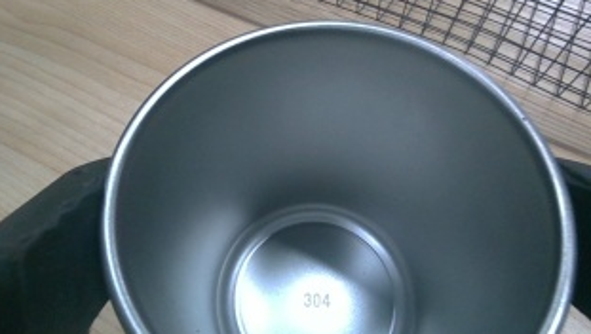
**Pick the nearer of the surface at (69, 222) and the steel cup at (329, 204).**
In the depth comparison of the surface at (69, 222) and the steel cup at (329, 204), the closer one is the surface at (69, 222).

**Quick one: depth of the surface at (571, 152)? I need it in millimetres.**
From the viewpoint of this photo, the surface at (571, 152) is 197 millimetres away.

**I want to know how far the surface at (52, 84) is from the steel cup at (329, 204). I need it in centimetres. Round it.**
A string stretched from the surface at (52, 84) to the steel cup at (329, 204) would measure 19 centimetres.

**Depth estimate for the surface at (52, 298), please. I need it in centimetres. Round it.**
The camera sees the surface at (52, 298) at a depth of 6 centimetres.

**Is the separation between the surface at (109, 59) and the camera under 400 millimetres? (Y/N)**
Y

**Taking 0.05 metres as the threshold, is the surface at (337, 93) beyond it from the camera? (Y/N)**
Y

